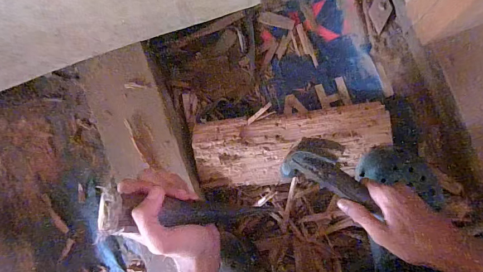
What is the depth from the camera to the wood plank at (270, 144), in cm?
49.5
